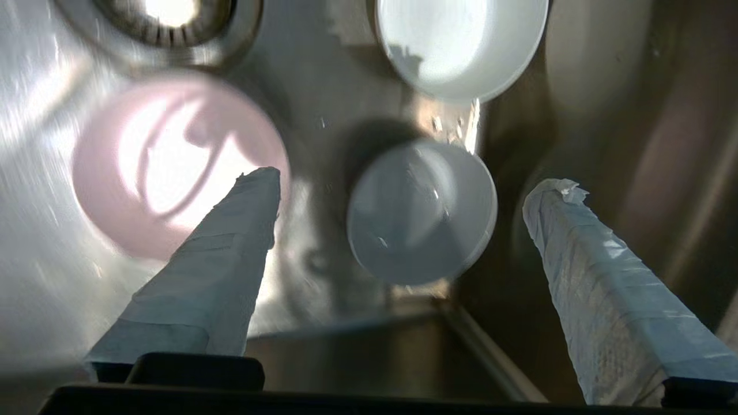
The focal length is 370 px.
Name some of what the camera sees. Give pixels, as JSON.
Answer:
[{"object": "white bowl", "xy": [461, 46]}, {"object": "grey bowl", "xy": [421, 212]}]

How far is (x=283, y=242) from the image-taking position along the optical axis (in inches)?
12.22
